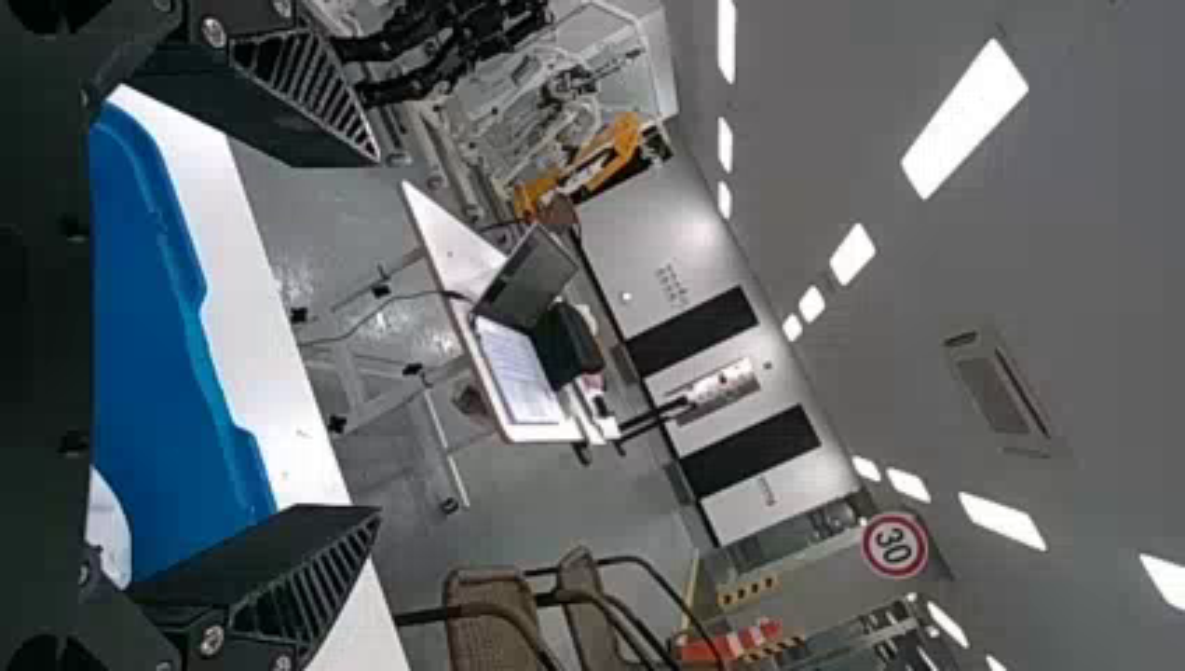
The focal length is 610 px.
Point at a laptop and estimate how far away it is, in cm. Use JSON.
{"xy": [540, 269], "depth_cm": 137.7}
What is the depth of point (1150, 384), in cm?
258.6
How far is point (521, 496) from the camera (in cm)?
316.8
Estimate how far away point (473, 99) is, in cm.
519.0
